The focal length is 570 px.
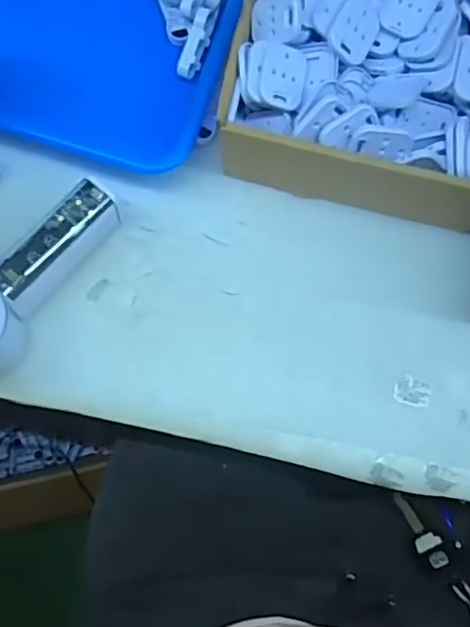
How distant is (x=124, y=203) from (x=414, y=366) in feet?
0.777

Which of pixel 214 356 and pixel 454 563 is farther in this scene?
pixel 454 563

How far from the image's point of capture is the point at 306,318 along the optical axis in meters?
0.389

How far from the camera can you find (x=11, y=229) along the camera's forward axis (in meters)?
0.408

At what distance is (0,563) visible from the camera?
2.917ft

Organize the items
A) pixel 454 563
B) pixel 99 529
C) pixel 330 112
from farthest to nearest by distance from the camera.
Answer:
pixel 99 529, pixel 454 563, pixel 330 112

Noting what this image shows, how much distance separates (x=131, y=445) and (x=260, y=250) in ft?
0.869

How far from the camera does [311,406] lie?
38.2cm

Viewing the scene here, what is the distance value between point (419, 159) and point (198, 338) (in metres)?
0.183

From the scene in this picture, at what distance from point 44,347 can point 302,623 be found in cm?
25.8

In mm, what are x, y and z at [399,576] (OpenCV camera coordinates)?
(125, 200, 434)

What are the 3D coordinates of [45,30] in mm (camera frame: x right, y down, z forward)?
(-147, -219, 440)

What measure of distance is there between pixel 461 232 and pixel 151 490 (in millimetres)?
352

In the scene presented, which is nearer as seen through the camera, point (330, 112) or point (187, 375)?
point (330, 112)

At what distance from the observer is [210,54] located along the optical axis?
42.0 cm

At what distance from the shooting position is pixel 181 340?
0.395 meters

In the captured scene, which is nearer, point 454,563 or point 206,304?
point 206,304

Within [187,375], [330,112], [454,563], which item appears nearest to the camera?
[330,112]

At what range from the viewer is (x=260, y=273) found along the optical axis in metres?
0.399

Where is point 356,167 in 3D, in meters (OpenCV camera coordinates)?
(0.078, -0.094, 0.367)

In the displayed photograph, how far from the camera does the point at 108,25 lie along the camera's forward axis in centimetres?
43.9

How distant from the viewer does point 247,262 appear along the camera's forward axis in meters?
0.402

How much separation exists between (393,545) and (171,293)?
0.276 m
